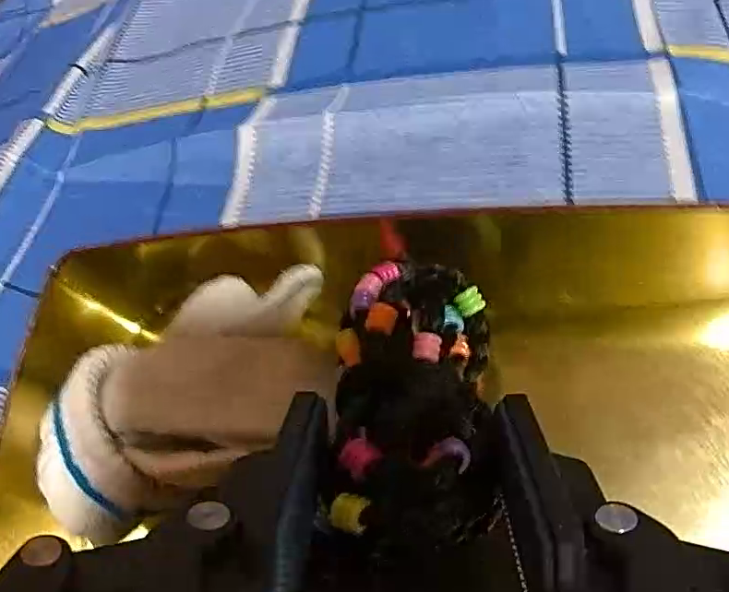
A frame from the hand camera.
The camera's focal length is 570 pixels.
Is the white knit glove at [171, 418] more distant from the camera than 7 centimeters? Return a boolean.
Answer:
True
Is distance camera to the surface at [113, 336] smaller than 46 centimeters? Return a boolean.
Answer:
True
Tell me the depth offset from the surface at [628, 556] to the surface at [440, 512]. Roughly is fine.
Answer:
Approx. 4 centimeters
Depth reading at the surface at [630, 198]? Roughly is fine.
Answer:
Approx. 18 centimeters
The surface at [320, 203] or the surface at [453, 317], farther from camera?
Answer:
The surface at [320, 203]
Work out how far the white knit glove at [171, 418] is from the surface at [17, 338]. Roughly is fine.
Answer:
Approx. 15 centimeters
